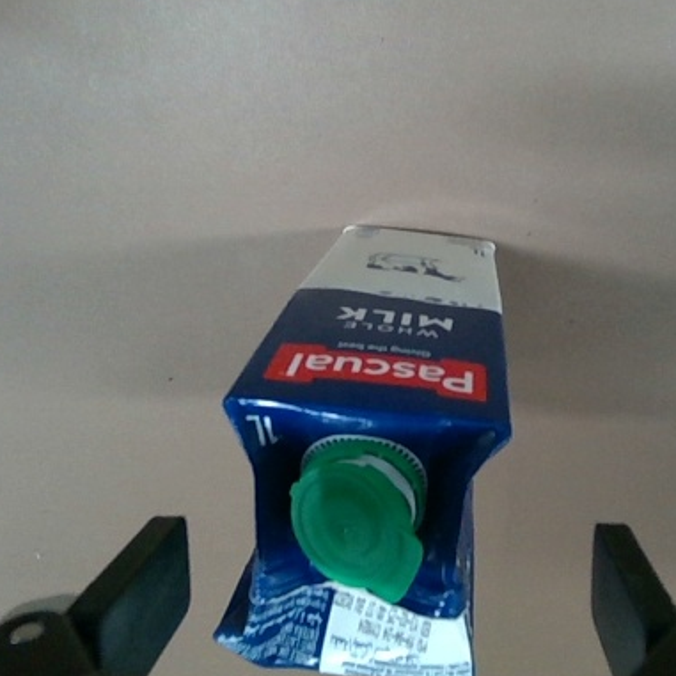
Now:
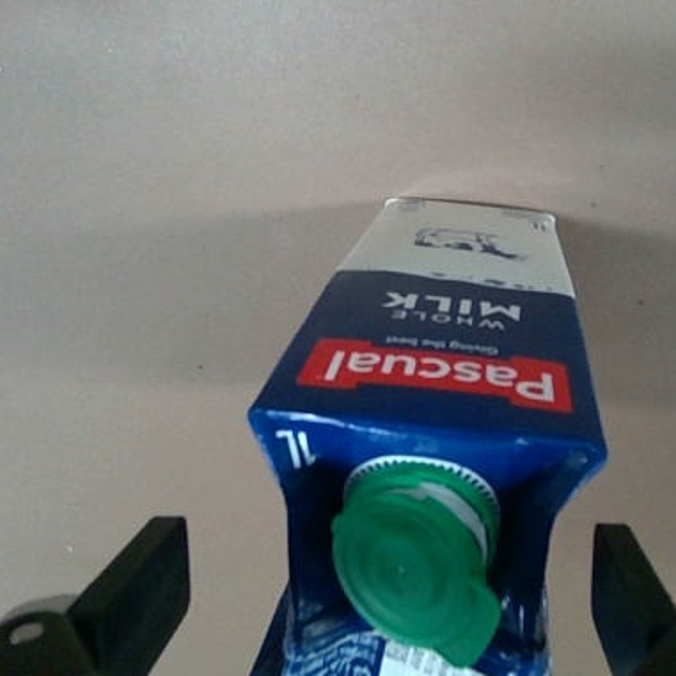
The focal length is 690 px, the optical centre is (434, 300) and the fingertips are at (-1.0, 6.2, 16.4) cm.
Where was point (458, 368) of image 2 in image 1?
[396, 367]
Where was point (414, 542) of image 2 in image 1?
[356, 502]
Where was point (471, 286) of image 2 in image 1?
[412, 302]
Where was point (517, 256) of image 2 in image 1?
[455, 278]
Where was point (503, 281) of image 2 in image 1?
[440, 298]
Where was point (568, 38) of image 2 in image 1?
[507, 87]
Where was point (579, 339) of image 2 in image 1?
[500, 346]
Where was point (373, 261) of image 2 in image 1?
[330, 281]
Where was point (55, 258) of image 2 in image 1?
[35, 277]
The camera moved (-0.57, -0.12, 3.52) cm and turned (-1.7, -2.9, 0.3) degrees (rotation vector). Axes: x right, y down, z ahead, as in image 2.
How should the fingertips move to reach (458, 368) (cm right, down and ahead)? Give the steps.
Match in image 1: (396, 367)
Lens distortion: small
Without the rotation = (396, 367) rotated by (1.7, 2.9, -0.3) degrees = (431, 346)
Parallax in x = 431 - 458 = -27 px
Pixels from centre = 431 - 434 = -3 px
Depth = (focal length * move right - pixels from centre * move ahead) / parallax = (690 * (-0.57) - (-3) * 3.52) / (-27) = (-393.3 - (-10.56)) / (-27) = -382.74 / (-27) = 14.2 cm
Right of the camera = (x - centre x) * depth / focal length = (458 - 434) * 14.2 / 690 = 0.5 cm
Down from the camera = (y - centre y) * depth / focal length = (368 - 300) * 14.2 / 690 = 1.4 cm
From the fingertips = (right, down, depth) - fingertips = (0.5, 1.4, 14.2) - (-1.0, 6.2, 16.4) = (1.5, -4.8, -2.2) cm
Is that point where the fingertips would close? no
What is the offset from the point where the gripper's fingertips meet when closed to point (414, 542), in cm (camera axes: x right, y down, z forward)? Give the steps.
Match in image 1: (356, 502)
Lens distortion: small
Without the rotation = (356, 502) rotated by (1.7, 2.9, -0.3) degrees = (393, 479)
Parallax in y = 479 - 542 = -63 px
Pixels from centre = 479 - 300 = 179 px
Depth = (focal length * move down - pixels from centre * move ahead) / parallax = (690 * (-0.12) - 179 * 3.52) / (-63) = (-82.8 - 630.08) / (-63) = -712.88 / (-63) = 11.3 cm
Right of the camera = (x - centre x) * depth / focal length = (414 - 434) * 11.3 / 690 = -0.3 cm
Down from the camera = (y - centre y) * depth / focal length = (542 - 300) * 11.3 / 690 = 4.0 cm
From the fingertips = (right, down, depth) - fingertips = (-0.3, 4.0, 11.3) - (-1.0, 6.2, 16.4) = (0.7, -2.2, -5.1) cm
Is that point where the fingertips would close? no
